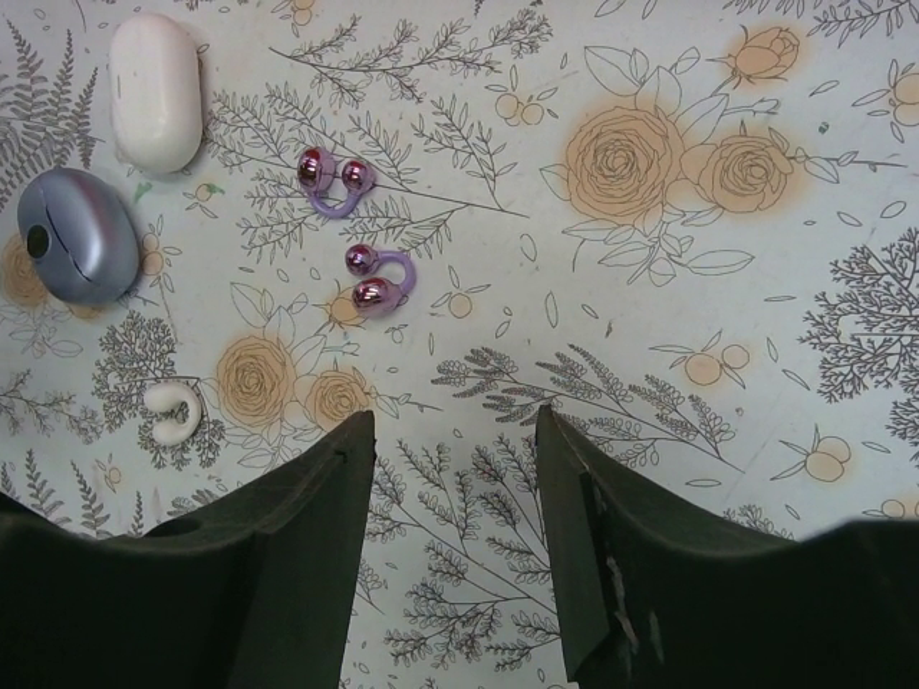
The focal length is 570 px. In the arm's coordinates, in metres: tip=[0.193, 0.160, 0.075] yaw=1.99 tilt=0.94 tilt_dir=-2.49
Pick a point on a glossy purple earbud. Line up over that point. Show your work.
Glossy purple earbud: pixel (375, 294)
Where the gripper would land: (509, 408)
Error right in the picture ≈ -0.047 m
Error up in the picture ≈ 0.042 m
Picture right, in the arm's axes = (cos(yaw), sin(yaw)) = (cos(1.99), sin(1.99)) = (-0.407, 0.913)
Picture up, in the arm's axes = (-sin(yaw), cos(yaw)) = (-0.913, -0.407)
Move = error right × picture right + error up × picture up = -0.047 × (-0.407, 0.913) + 0.042 × (-0.913, -0.407) = (-0.019, -0.060) m
Target = tip + move = (0.193, 0.160) + (-0.019, -0.060) = (0.174, 0.100) m
Distance to move = √((-0.019)² + (-0.060)²) = 0.063 m
Already lined up (within 0.02 m)? 0.063 ≥ 0.02, so no
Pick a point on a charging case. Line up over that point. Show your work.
Charging case: pixel (154, 75)
Where the gripper would land: (509, 408)
Error right in the picture ≈ -0.144 m
Error up in the picture ≈ 0.136 m
Picture right, in the arm's axes = (cos(yaw), sin(yaw)) = (cos(1.99), sin(1.99)) = (-0.407, 0.913)
Picture up, in the arm's axes = (-sin(yaw), cos(yaw)) = (-0.913, -0.407)
Move = error right × picture right + error up × picture up = -0.144 × (-0.407, 0.913) + 0.136 × (-0.913, -0.407) = (-0.066, -0.187) m
Target = tip + move = (0.193, 0.160) + (-0.066, -0.187) = (0.127, -0.027) m
Distance to move = √((-0.066)² + (-0.187)²) = 0.198 m
Already lined up (within 0.02 m)? 0.198 ≥ 0.02, so no
